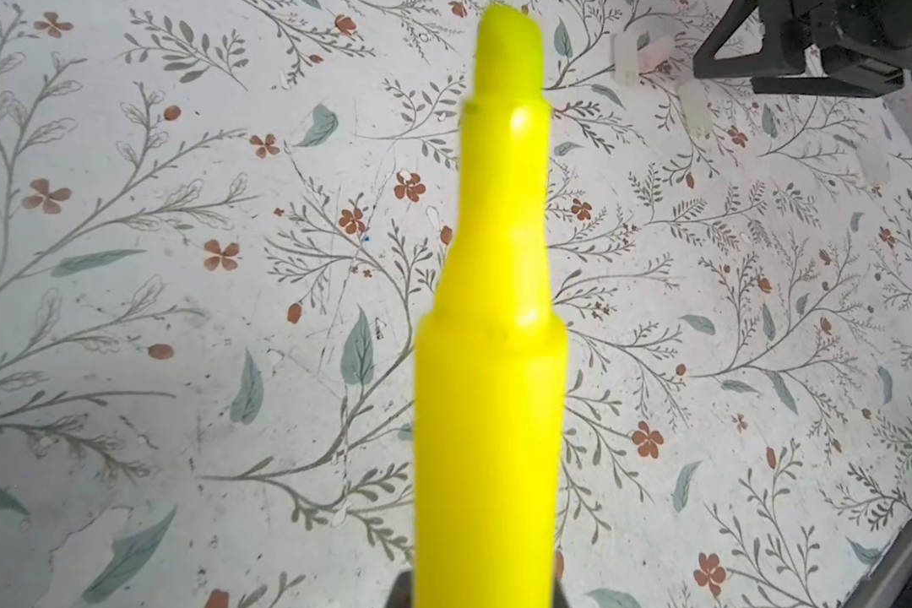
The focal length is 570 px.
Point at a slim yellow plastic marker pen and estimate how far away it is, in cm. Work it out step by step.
Location: (491, 343)
Edges: (415, 396), (563, 398)
Size in the image = sqrt((563 - 415)^2 + (398 - 396)^2) = 148 px
Physical size ≈ 1.4 cm
Distance from the camera = focal length * physical size / size in the image = 570 * 1.4 / 148 = 5.4 cm
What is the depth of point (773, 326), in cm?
36.3
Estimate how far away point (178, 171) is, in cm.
23.5
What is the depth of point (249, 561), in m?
0.195
